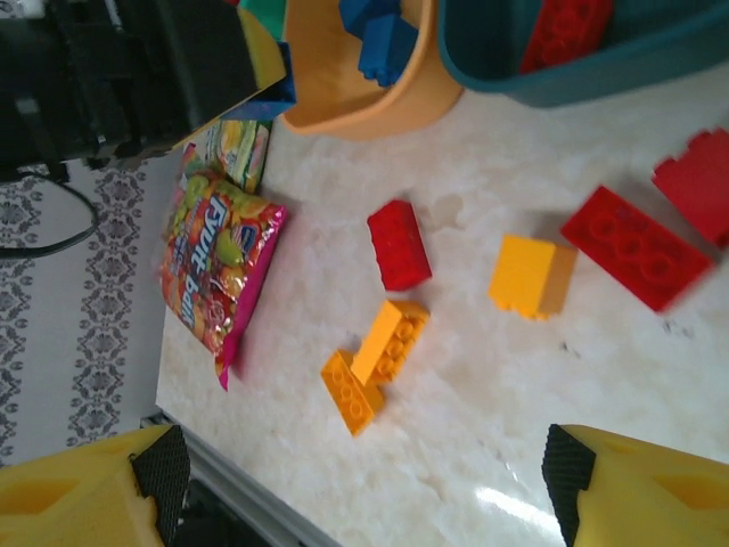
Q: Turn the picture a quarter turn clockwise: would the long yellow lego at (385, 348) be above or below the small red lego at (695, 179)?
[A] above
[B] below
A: A
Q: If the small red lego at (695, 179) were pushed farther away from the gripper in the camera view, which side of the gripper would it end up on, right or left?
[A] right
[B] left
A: A
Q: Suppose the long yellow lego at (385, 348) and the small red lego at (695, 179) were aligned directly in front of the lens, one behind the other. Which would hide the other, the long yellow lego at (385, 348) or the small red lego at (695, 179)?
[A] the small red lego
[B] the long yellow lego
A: A
